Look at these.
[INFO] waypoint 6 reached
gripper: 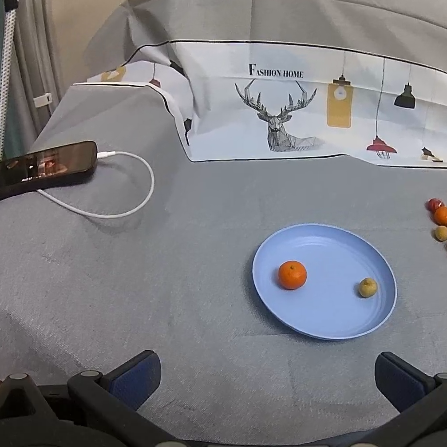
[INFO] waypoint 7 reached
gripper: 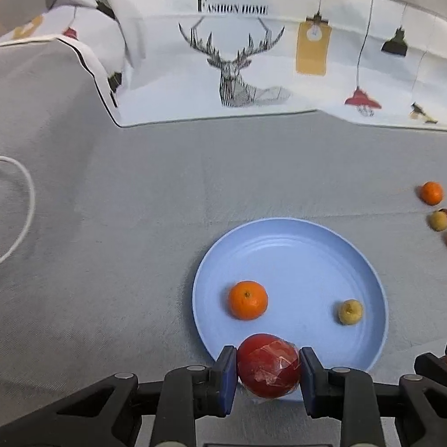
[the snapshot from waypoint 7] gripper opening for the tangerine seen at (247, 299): 38 millimeters
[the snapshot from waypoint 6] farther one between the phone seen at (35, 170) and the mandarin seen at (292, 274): the mandarin
